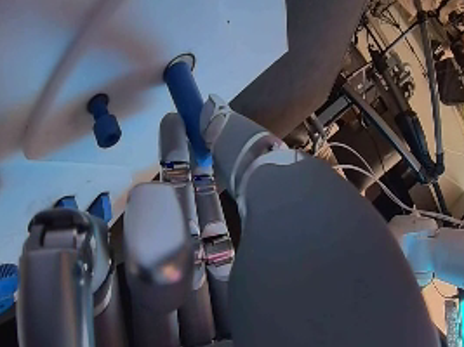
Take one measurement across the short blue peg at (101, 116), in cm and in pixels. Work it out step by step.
Physical size ~ 2.4 cm
Opposite edges: (95, 96), (112, 146)
Size in the image = sqrt((112 - 95)**2 + (146 - 96)**2) = 53 px
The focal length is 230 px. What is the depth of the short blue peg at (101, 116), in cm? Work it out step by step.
Distance from the camera = focal length * physical size / size in the image = 230 * 2.4 / 53 = 10.4 cm
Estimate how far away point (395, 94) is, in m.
0.61
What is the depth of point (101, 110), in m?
0.10
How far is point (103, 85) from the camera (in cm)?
9.9
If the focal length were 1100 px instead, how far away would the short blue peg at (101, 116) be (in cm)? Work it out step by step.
Distance from the camera = focal length * physical size / size in the image = 1100 * 2.4 / 53 = 49.8 cm
